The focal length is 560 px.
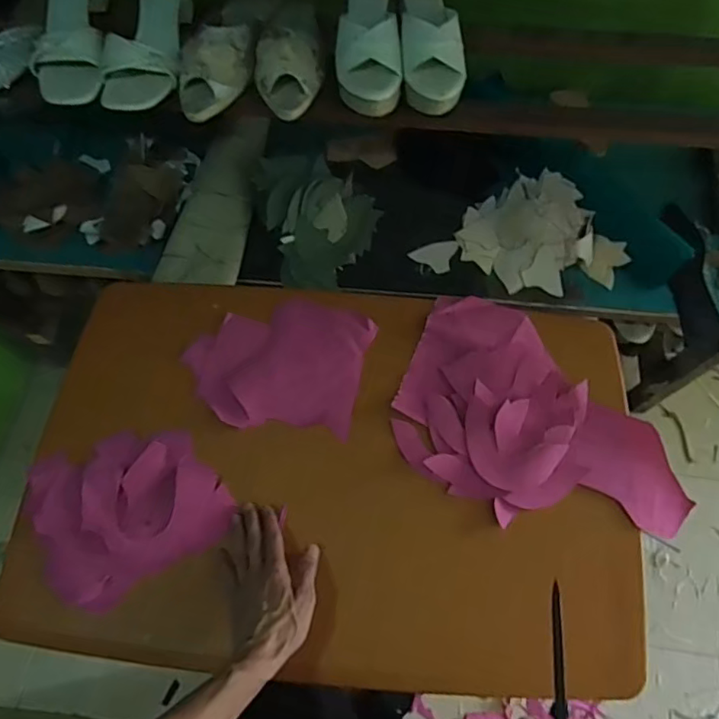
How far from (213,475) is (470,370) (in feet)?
1.139

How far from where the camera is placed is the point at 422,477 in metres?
0.696

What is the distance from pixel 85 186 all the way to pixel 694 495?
4.899 ft

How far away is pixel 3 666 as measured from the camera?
1.246m

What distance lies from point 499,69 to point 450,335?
0.605 m

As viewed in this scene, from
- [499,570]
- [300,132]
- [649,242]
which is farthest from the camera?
[300,132]

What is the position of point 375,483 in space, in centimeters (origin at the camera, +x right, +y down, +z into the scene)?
(2.0, 15.1, 69.2)

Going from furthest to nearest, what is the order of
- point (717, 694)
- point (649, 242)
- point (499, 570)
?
point (717, 694) → point (649, 242) → point (499, 570)

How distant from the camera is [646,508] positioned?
679 mm

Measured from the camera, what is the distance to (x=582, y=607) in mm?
623

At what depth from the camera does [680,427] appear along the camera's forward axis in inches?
55.68

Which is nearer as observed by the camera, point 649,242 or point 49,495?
point 49,495

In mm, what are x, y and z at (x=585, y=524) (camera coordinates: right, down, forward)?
(265, 194, 658)

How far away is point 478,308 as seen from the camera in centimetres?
77.7

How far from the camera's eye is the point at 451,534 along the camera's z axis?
66.3 cm

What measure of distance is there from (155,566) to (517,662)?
16.20 inches

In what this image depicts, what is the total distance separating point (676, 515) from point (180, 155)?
36.88 inches

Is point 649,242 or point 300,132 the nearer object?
point 649,242

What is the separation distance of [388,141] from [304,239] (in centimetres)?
26.5

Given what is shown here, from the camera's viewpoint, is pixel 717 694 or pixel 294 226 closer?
pixel 294 226

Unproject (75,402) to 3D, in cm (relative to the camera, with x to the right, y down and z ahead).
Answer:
(-35.0, 5.2, 70.6)

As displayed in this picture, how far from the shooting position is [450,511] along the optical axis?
674mm

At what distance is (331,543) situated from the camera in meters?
0.666
